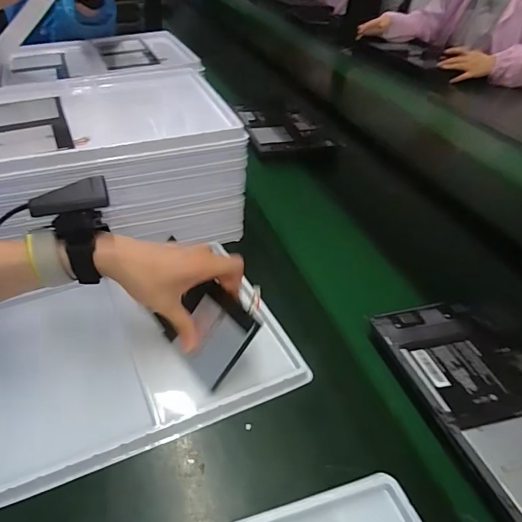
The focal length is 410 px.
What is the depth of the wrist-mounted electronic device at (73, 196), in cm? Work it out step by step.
Endpoints: (27, 204), (107, 191)
Real size: about 7.4 cm
Apparent size = sqrt((107 - 27)^2 + (204 - 191)^2) = 81 px
Distance from the camera = focal length * real size / apparent size = 410 * 7.4 / 81 = 37.5 cm
